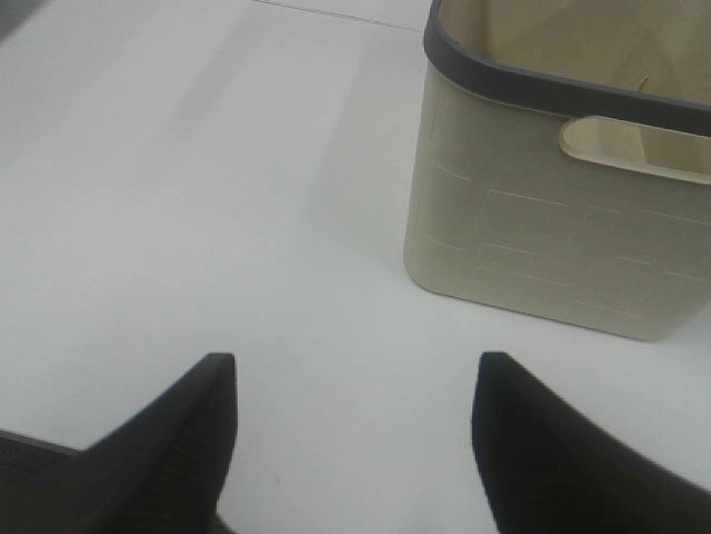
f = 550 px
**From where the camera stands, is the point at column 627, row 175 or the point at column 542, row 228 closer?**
the point at column 627, row 175

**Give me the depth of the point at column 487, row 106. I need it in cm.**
approximately 26.8 centimetres

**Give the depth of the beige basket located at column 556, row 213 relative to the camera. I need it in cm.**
approximately 31.6 centimetres

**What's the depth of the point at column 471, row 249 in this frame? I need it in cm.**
approximately 36.0 centimetres

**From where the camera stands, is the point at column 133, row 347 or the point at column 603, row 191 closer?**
the point at column 603, row 191

